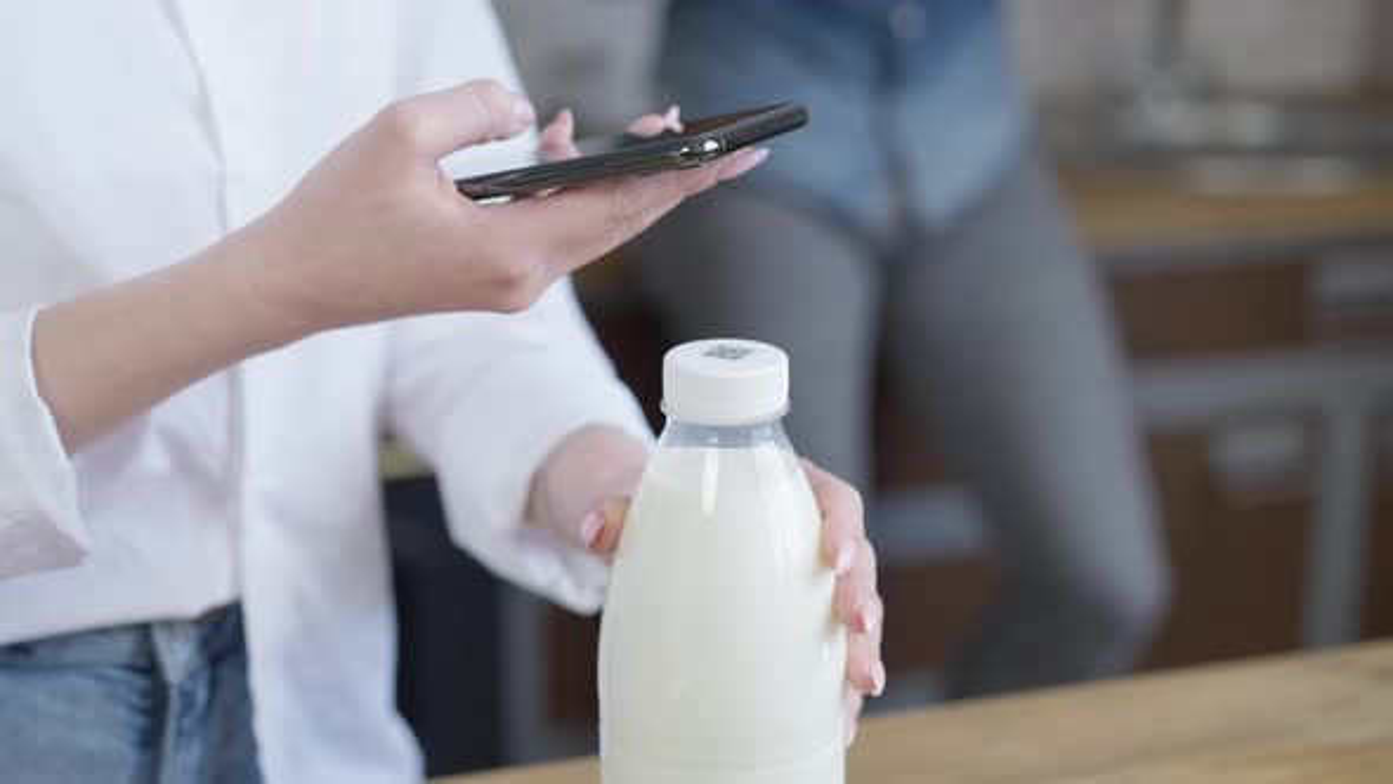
> What is the true 3D distance from the white bottle cap at pixel 726,383 to the smartphone at pixel 643,152? Tell me briefly.
They're about 4.0 inches apart.
> wondering how long the white bottle cap at pixel 726,383 is
Tell me briefly.
Probably 1.5 inches.
> how far away is the white bottle cap at pixel 726,383 from the camera in this shot
Tell me briefly.
Somewhere near 37.7 inches.
> distance camera the smartphone at pixel 643,152
Tell me briefly.
Around 40.0 inches.
